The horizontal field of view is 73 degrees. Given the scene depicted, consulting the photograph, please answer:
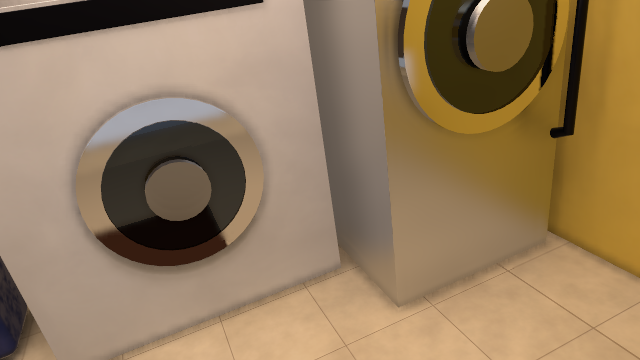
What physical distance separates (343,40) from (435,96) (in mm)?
307

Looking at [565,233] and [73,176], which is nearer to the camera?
[73,176]

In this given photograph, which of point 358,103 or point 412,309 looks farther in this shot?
point 412,309

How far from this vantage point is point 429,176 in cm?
128.9

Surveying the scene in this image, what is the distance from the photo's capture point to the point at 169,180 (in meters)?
1.210

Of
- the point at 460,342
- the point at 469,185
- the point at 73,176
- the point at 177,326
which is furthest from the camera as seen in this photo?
the point at 177,326

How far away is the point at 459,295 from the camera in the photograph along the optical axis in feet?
4.738

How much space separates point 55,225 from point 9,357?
64.0cm

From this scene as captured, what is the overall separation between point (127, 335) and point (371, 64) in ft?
3.709

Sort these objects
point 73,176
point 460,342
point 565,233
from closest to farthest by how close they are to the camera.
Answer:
point 73,176 < point 460,342 < point 565,233

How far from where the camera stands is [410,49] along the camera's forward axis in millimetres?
1074

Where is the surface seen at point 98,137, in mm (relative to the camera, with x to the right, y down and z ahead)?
(-578, -111, 1134)

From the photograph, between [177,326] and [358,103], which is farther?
[177,326]

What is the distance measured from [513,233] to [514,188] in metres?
0.183

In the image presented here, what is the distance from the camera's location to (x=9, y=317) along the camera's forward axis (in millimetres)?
1487

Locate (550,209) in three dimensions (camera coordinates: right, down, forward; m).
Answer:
(0.878, 0.112, 1.654)

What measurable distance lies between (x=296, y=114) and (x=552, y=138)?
2.819ft

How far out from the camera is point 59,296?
1266mm

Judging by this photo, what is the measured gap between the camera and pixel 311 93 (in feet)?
4.495

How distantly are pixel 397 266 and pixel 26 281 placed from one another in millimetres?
1074

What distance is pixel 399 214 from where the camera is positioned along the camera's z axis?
1.292 metres

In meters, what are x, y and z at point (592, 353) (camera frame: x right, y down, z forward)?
(0.737, 0.469, 1.175)

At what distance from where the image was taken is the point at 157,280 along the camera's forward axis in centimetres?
137.4
